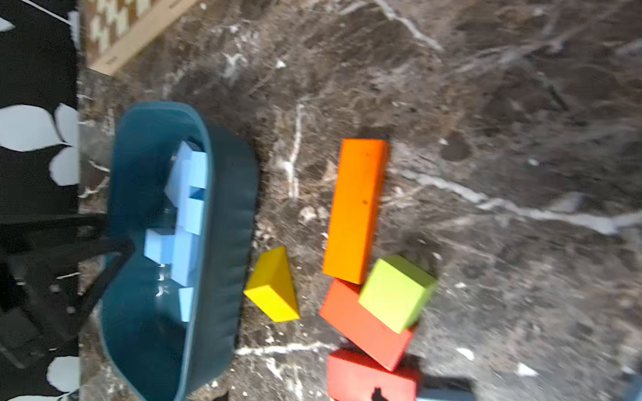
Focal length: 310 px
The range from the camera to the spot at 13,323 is 6.8 in.
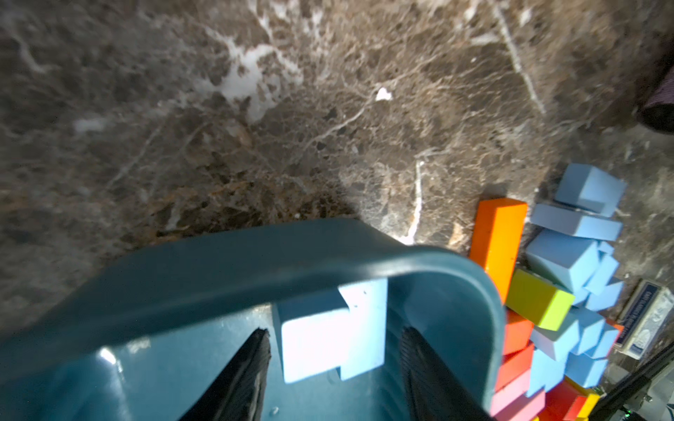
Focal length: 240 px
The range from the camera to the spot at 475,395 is 3.6 in.
